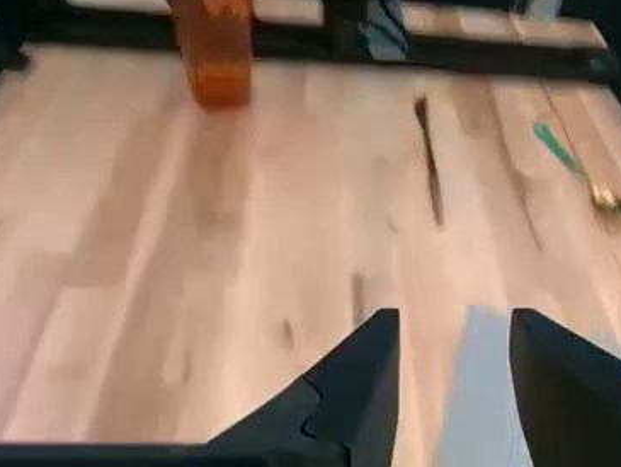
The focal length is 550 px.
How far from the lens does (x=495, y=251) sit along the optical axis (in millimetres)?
489

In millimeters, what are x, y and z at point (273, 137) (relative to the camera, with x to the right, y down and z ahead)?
(-36, -100, 591)

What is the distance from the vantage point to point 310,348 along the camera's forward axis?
1.375 ft

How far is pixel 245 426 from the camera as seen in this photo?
0.065 meters

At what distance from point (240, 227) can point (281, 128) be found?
14.8 cm

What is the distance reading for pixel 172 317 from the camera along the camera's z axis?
17.23 inches

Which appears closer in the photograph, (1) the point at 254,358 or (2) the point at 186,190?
(1) the point at 254,358

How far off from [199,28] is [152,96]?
0.370 feet

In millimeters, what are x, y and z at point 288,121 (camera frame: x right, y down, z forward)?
(-21, -120, 608)

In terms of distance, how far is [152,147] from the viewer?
571 mm

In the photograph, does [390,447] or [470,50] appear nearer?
[390,447]

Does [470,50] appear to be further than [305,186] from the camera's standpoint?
Yes

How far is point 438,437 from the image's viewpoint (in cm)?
37.2

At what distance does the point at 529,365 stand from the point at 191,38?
54.4 centimetres

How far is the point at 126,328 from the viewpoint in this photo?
16.95 inches

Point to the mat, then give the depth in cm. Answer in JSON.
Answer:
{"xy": [475, 418], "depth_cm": 38.1}

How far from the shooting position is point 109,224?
19.71 inches

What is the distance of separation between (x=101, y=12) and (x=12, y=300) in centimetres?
42.2
